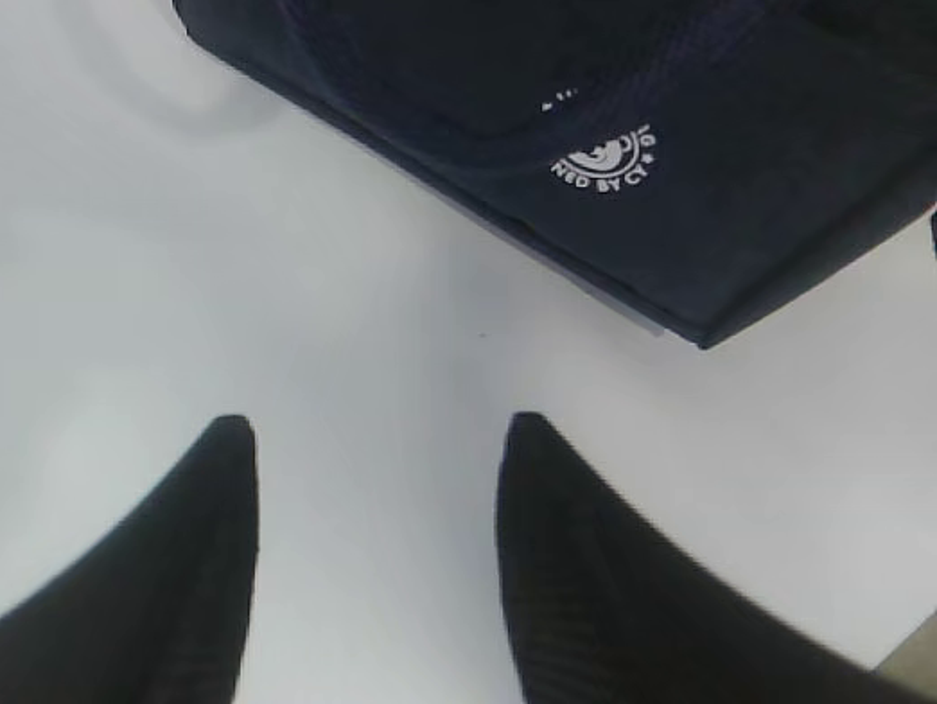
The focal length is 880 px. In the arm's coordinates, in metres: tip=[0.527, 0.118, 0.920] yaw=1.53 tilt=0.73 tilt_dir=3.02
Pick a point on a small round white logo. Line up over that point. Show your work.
Small round white logo: at (620, 164)
Where the gripper would land: (334, 549)
Error right in the picture ≈ 0.073 m
Error up in the picture ≈ 0.096 m
Picture right, in the arm's axes = (cos(yaw), sin(yaw)) = (cos(1.53), sin(1.53)) = (0.041, 0.999)
Picture up, in the arm's axes = (-sin(yaw), cos(yaw)) = (-0.999, 0.041)
Move = error right * picture right + error up * picture up = 0.073 * (0.041, 0.999) + 0.096 * (-0.999, 0.041) = (-0.093, 0.077) m
Goal = tip + move = (0.527, 0.118) + (-0.093, 0.077) = (0.434, 0.195) m
Length of the move = sqrt((-0.093)^2 + 0.077^2) = 0.121 m
Already lined up (within 0.02 m)? 0.121 >= 0.02, so no
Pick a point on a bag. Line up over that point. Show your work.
Bag: at (440, 22)
Where the gripper would land: (334, 549)
Error right in the picture ≈ 0.024 m
Error up in the picture ≈ 0.133 m
Picture right, in the arm's axes = (cos(yaw), sin(yaw)) = (cos(1.53), sin(1.53)) = (0.041, 0.999)
Picture up, in the arm's axes = (-sin(yaw), cos(yaw)) = (-0.999, 0.041)
Move = error right * picture right + error up * picture up = 0.024 * (0.041, 0.999) + 0.133 * (-0.999, 0.041) = (-0.132, 0.029) m
Goal = tip + move = (0.527, 0.118) + (-0.132, 0.029) = (0.395, 0.147) m
Length of the move = sqrt((-0.132)^2 + 0.029^2) = 0.135 m
Already lined up (within 0.02 m)? 0.135 >= 0.02, so no
